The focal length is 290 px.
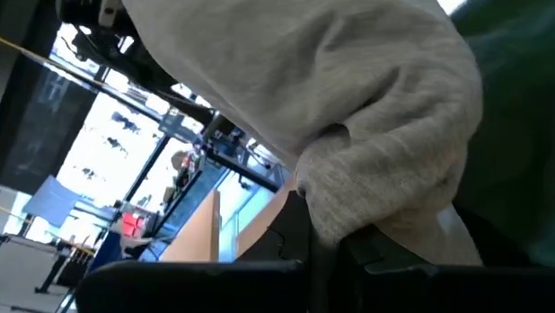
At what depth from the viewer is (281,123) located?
10.4 cm

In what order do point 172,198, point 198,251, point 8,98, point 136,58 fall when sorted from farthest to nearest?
point 8,98
point 172,198
point 198,251
point 136,58

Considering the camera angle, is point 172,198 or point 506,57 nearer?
point 506,57

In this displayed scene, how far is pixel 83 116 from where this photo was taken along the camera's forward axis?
288.1 centimetres

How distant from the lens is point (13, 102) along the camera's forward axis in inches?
105.65

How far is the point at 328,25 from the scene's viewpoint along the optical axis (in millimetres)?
101

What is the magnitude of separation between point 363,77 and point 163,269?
82 millimetres

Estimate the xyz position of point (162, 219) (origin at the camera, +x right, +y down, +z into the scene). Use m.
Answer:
(-0.770, 0.420, 1.953)

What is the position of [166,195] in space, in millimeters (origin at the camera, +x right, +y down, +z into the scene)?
(-747, 264, 1959)

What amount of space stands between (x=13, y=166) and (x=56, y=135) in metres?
0.55

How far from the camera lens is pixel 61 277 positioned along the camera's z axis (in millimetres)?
2107

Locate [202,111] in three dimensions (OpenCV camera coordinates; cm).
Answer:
(-21.7, -12.9, 84.5)

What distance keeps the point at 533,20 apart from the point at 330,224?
0.26 metres

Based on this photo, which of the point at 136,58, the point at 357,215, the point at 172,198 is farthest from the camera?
the point at 172,198

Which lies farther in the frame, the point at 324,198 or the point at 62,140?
the point at 62,140

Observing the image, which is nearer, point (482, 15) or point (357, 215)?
point (357, 215)

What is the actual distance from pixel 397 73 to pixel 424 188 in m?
0.04

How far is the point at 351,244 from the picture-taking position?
2.66 inches

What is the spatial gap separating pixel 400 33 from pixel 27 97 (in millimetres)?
3550

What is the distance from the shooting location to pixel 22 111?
8.977ft

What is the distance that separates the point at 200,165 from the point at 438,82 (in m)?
1.68

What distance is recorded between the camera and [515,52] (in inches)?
8.59

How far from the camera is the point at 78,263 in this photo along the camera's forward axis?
6.912ft
